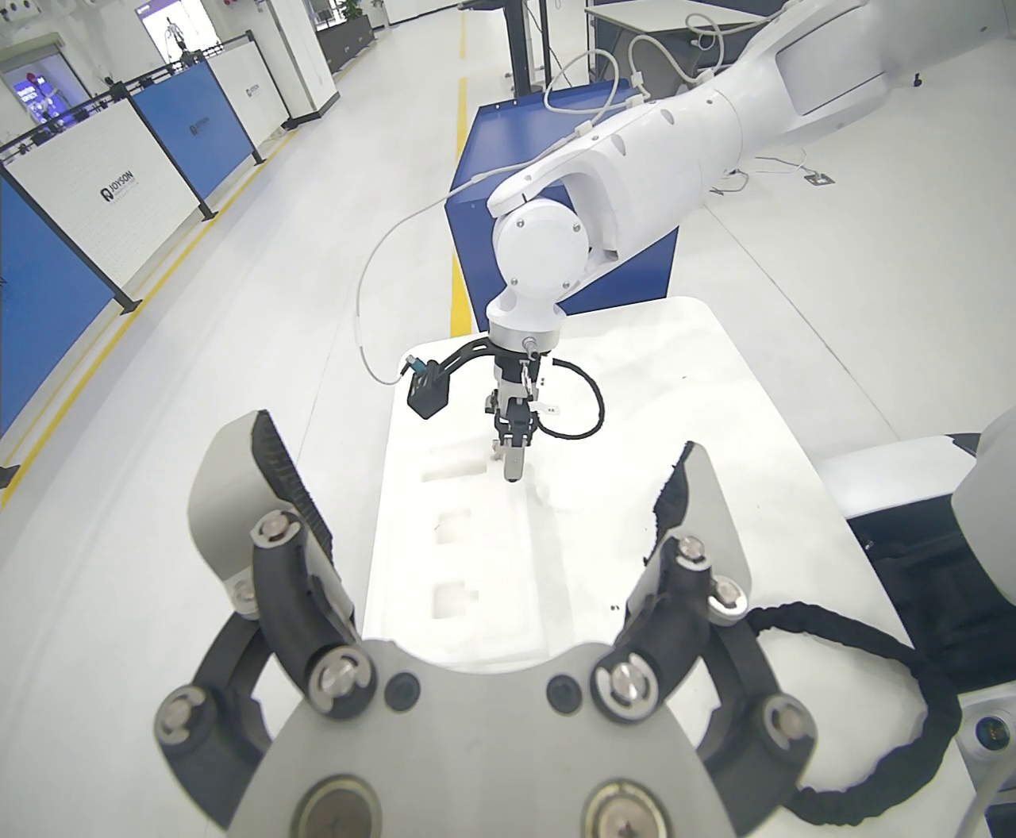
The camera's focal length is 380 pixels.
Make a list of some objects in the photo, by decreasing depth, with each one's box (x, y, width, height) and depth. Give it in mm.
1. green potted plant: [317, 0, 58, 73]; 5305 mm
2. white partition panel: [208, 42, 81, 104]; 3969 mm
3. blue partition panel: [133, 63, 120, 135]; 3276 mm
4. white partition panel: [8, 101, 190, 185]; 2526 mm
5. gray table: [586, 0, 177, 97]; 1692 mm
6. blue partition panel: [445, 82, 233, 249]; 866 mm

